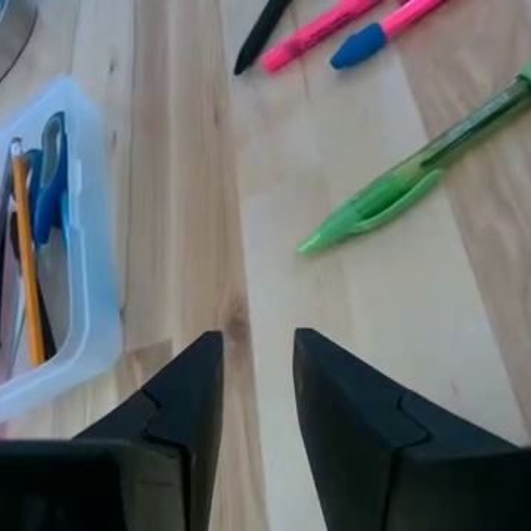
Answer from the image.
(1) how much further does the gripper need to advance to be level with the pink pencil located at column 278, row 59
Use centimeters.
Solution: Around 16.8 centimeters to go.
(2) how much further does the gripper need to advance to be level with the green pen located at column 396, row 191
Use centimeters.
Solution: Around 7.9 centimeters to go.
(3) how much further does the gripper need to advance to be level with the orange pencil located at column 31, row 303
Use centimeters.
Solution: Around 15.7 centimeters to go.
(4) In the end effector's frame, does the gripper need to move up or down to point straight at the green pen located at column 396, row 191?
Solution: To aim directly at the green pen located at column 396, row 191, the end effector must shift, in its own frame, up.
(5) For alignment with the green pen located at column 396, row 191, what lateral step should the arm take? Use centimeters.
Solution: 5.6 centimeters to the right, roughly.
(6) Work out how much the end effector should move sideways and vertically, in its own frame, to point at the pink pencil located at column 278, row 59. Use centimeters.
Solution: You'd move 2.0 centimeters to the right and 7.4 centimeters up.
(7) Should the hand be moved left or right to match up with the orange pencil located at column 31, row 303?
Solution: Pretty sure it's left.
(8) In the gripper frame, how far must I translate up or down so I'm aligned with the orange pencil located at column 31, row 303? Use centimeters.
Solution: The gripper should go 5.7 centimeters down.
